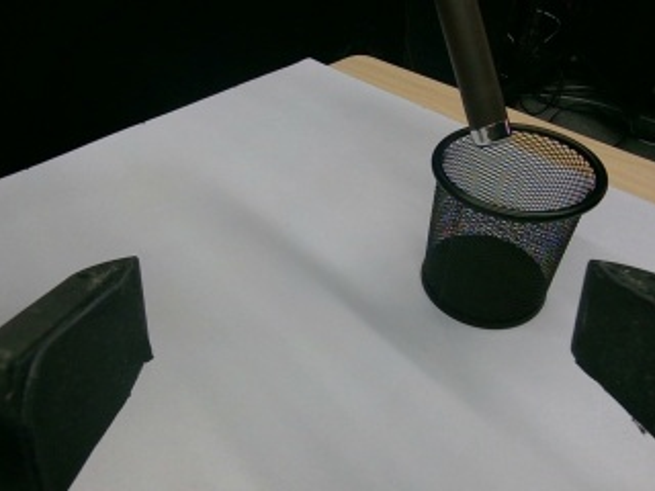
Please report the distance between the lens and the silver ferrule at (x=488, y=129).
219 millimetres
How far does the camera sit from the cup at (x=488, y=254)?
243 millimetres
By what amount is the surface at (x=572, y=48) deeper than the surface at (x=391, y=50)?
379 millimetres
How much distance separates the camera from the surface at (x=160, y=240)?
357 millimetres
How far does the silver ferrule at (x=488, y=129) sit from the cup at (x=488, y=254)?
67 millimetres
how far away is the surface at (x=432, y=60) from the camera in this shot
1441 millimetres
